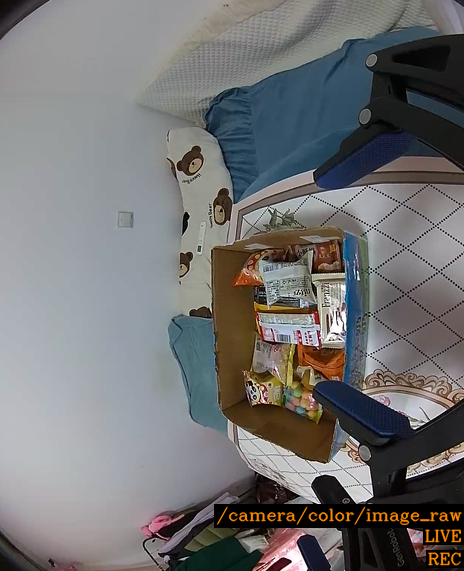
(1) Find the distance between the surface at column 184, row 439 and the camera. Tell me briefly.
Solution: Approximately 45.5 inches.
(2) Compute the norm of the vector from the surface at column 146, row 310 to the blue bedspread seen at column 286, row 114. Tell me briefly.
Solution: It's about 44.7 inches.
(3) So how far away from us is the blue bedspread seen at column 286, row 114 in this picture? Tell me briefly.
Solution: Around 32.5 inches.
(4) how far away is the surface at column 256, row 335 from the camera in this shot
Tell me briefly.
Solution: Depth: 19.9 inches.
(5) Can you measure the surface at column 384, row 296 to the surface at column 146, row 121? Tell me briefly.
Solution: It comes to 56.1 inches.
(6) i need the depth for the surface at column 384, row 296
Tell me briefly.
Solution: Maybe 12.6 inches.
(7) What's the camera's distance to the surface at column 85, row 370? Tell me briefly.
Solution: The depth is 33.9 inches.
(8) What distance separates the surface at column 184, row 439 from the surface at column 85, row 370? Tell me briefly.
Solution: Close to 28.2 inches.
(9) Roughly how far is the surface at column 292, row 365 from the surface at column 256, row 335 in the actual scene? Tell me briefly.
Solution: ~4.4 inches
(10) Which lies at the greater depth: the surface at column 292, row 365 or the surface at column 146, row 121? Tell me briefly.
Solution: The surface at column 146, row 121 is further.
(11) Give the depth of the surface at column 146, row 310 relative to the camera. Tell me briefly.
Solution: It's roughly 42.9 inches from the lens.
